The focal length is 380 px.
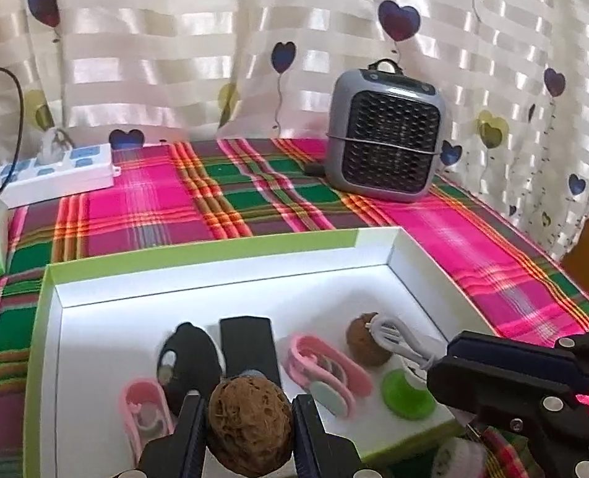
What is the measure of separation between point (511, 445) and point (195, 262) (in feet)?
0.72

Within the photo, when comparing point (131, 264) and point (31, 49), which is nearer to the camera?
point (131, 264)

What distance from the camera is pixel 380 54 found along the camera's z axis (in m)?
0.52

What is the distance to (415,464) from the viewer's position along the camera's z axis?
15.6 cm

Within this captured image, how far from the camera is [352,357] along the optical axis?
0.675 ft

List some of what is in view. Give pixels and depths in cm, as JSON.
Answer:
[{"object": "green-rimmed white box", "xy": [223, 254], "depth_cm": 23.1}, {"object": "brown walnut", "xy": [248, 423], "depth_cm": 9.5}, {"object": "black remote", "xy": [248, 336], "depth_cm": 18.3}, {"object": "grey mini heater", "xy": [383, 133], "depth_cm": 36.4}, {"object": "white power strip", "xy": [62, 174], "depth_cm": 32.6}, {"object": "black oval fob", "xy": [189, 362], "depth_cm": 16.3}]

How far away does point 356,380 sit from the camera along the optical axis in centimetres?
18.3

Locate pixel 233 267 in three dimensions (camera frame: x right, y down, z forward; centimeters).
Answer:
(-3.9, 1.8, 23.9)

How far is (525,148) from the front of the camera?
0.74m

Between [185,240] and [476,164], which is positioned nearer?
[185,240]

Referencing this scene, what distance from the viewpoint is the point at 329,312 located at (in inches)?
9.40

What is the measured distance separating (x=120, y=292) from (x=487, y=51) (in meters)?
0.67

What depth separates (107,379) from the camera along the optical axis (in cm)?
17.0

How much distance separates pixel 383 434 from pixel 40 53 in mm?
490

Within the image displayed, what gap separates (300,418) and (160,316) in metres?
0.14

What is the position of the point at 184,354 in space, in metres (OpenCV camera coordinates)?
(-0.051, 0.053, 0.166)

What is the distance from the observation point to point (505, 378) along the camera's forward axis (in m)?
0.10

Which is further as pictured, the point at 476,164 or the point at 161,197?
the point at 476,164
